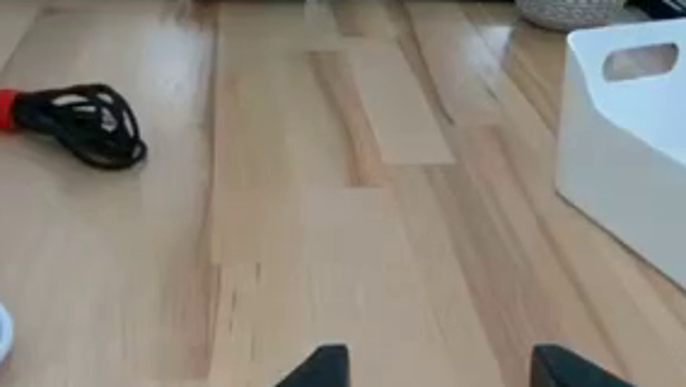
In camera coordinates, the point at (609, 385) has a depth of 88 mm.
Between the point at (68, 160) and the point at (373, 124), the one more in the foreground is the point at (68, 160).
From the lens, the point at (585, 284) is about 348 mm away.
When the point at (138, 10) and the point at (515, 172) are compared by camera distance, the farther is the point at (138, 10).
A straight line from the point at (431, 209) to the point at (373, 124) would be 98 mm long.
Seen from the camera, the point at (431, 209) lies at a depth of 393 mm.
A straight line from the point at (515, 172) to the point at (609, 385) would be 353 mm long.
